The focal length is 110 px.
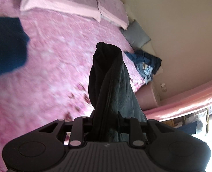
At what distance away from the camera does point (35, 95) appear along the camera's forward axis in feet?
1.009

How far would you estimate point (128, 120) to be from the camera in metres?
0.100

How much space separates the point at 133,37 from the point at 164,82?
94.5 centimetres

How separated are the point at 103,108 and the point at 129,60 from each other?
1.155 metres

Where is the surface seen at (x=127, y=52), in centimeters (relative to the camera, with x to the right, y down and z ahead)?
(25.8, -40.9, 124.9)

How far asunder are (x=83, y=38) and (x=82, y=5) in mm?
261

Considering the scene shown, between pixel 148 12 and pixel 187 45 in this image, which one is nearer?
pixel 187 45

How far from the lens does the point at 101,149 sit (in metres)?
0.056

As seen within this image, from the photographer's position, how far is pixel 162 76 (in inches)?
67.67

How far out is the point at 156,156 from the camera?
4.6cm

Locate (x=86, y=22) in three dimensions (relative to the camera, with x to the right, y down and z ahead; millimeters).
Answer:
(-160, -503, 747)

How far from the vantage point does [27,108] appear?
0.873ft

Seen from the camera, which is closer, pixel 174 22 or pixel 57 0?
pixel 57 0

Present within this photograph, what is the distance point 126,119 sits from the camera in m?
0.103

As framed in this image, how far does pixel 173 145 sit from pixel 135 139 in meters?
0.026

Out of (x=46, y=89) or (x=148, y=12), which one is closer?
(x=46, y=89)

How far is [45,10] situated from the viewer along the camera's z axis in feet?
1.454
